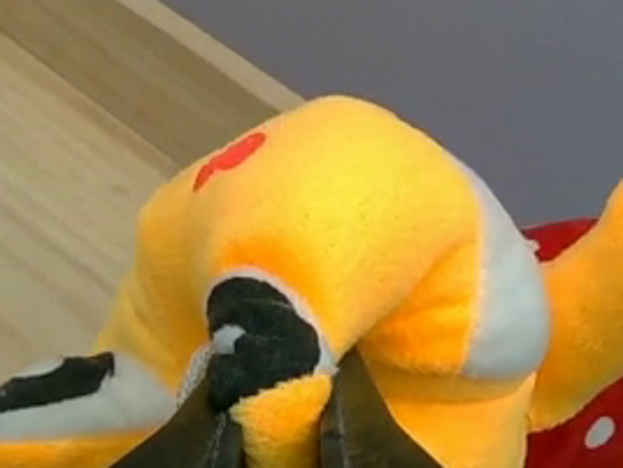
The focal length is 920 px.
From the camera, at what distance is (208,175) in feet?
0.492

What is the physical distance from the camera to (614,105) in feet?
1.359

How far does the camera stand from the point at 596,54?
40.3cm

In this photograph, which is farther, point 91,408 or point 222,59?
point 222,59

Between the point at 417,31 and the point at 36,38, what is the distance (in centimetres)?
16.7

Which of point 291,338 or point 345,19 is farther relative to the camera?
point 345,19

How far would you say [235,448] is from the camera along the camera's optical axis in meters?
0.101

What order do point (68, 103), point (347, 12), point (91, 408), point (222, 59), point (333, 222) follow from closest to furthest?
1. point (333, 222)
2. point (91, 408)
3. point (222, 59)
4. point (68, 103)
5. point (347, 12)

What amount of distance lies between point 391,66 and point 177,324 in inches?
11.62

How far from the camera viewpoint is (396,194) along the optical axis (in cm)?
14.1

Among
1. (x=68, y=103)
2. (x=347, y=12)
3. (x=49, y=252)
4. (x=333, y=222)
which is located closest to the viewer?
(x=333, y=222)

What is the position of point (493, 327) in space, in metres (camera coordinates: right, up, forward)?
(0.030, -0.015, 0.150)

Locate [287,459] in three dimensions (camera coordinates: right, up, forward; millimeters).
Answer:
(-3, -28, 112)

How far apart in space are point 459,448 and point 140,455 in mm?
72

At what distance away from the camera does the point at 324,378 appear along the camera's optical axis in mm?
119

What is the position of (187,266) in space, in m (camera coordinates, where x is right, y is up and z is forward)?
(-0.020, -0.005, 0.148)

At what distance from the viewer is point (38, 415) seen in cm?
15.6

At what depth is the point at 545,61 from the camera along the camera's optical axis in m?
0.411

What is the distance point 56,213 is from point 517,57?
214 millimetres

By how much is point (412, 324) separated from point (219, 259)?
0.111 feet

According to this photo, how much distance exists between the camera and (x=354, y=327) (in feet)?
0.436

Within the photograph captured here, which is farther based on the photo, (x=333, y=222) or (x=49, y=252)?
(x=49, y=252)

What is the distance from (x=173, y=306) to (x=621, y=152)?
32.6cm
